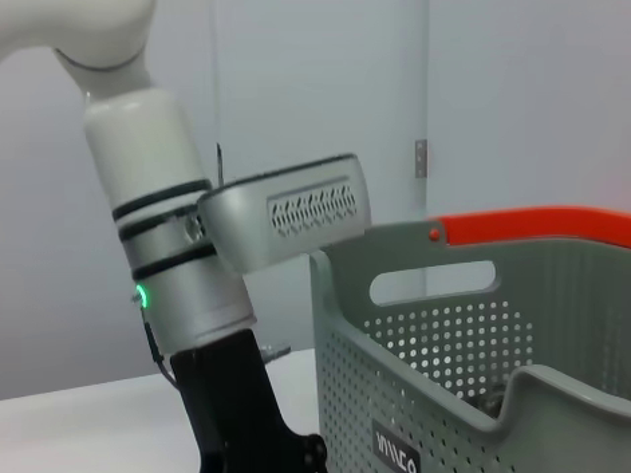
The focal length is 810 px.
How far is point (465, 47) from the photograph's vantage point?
0.852 meters

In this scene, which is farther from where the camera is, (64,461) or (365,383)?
(64,461)

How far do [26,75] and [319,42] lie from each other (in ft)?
1.050

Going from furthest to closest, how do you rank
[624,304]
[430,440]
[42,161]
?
1. [42,161]
2. [624,304]
3. [430,440]

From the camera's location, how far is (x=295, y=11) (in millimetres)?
900

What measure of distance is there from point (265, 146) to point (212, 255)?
50.3cm

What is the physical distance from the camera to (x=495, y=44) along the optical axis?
80.7 centimetres

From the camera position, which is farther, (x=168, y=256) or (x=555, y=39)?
(x=555, y=39)

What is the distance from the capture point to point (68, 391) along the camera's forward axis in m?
0.814

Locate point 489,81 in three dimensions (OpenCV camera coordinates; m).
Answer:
(0.174, -0.156, 0.821)

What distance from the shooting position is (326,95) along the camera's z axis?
36.67 inches

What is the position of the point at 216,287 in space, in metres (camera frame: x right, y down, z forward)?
(-0.054, 0.028, 0.439)

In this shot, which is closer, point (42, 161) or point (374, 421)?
point (374, 421)

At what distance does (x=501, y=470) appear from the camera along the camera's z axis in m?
0.369

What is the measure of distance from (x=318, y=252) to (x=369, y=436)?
0.123 metres

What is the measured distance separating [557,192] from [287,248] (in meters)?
0.398

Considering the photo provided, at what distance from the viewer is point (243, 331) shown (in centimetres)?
44.2

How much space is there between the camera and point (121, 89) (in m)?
0.456

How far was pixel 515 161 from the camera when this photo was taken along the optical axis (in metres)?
0.797

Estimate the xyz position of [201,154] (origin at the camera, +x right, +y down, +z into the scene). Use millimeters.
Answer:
(-130, -93, 919)

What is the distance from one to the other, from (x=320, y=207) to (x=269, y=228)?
35mm

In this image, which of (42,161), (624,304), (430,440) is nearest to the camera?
(430,440)

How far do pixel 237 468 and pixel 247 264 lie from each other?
108mm
